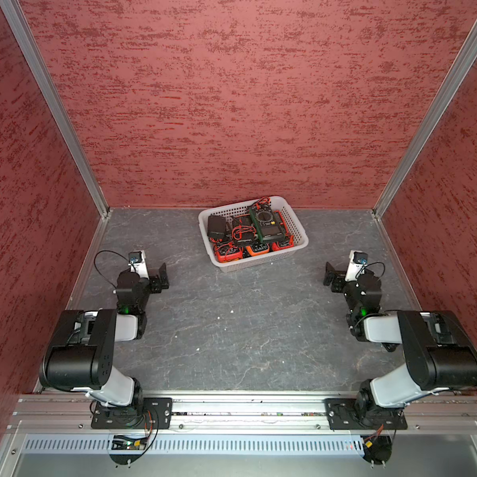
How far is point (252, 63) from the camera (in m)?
0.81
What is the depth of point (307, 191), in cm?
120.3
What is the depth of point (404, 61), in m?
0.82
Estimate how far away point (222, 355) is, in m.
0.85
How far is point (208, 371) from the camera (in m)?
0.83
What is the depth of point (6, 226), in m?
0.72
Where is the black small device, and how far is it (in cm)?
(216, 226), 106.1 cm
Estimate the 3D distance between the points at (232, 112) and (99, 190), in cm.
63.7
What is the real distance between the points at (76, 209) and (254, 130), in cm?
70.4
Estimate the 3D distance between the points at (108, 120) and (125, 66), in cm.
19.8
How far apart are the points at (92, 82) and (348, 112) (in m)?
0.81
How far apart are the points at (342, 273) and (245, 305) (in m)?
0.33
